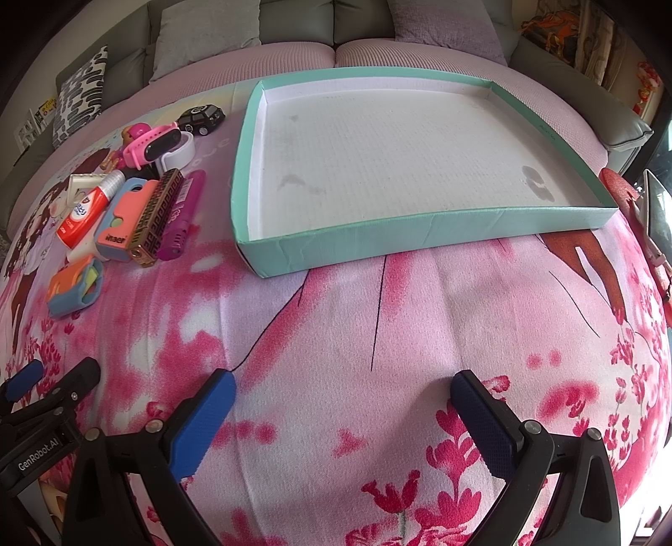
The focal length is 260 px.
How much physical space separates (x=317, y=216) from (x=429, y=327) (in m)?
0.08

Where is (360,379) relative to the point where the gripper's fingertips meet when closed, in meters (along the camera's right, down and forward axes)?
(0.007, -0.002, -0.026)

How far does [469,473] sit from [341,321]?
9.2 centimetres

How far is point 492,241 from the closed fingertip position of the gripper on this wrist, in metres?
0.11

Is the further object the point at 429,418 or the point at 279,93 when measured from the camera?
the point at 279,93

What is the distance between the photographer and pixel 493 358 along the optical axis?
10.5 cm

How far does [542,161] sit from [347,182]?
0.20 metres

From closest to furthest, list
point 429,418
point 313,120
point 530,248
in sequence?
point 429,418
point 530,248
point 313,120

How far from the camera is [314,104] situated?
0.666 ft

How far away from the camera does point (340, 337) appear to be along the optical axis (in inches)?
4.40

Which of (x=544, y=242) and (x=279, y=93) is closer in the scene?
(x=544, y=242)

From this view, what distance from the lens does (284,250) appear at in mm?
107

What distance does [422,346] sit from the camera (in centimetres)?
10.9

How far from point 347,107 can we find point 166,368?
0.25 meters

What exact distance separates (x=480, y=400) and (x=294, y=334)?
8.2 cm

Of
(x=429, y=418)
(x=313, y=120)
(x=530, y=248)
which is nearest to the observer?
(x=429, y=418)

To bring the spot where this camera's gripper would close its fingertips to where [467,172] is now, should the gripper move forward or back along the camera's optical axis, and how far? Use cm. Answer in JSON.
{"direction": "forward", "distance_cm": 2.4}

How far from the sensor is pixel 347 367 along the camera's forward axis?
106mm

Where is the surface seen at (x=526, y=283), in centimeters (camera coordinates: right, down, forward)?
(10.5, -0.8, 11.9)

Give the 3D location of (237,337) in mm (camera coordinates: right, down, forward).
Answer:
(-48, 19, 113)

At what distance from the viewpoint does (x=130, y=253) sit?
0.12 m

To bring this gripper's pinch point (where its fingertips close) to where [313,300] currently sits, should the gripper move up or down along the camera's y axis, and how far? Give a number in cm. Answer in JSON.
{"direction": "up", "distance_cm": 3.5}

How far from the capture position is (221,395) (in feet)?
0.30

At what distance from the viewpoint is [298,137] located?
0.17 metres

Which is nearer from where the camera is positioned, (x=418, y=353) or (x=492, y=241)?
(x=418, y=353)

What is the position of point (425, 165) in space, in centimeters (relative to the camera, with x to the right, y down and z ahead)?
(5.9, -9.1, 15.6)

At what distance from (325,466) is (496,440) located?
6.5 cm
